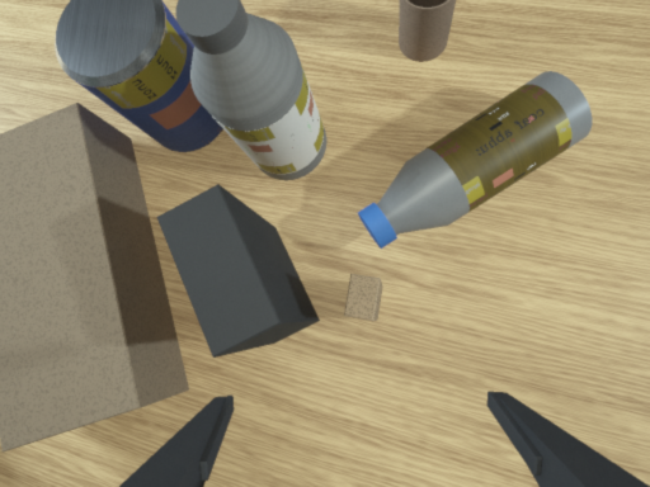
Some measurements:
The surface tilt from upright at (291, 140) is 0°.
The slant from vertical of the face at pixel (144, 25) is 90°.
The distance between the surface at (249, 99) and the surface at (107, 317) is 16.5 centimeters.
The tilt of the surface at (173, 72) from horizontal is 90°.
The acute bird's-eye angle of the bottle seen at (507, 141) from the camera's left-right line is 32°.
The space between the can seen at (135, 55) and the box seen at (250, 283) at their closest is 9.0 centimeters.
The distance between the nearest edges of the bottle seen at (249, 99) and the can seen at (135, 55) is 2.4 centimeters.
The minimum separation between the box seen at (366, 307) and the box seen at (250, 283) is 2.6 centimeters.
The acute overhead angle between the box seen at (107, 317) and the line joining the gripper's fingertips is 73°.
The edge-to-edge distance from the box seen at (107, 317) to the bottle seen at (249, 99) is 9.8 centimeters.
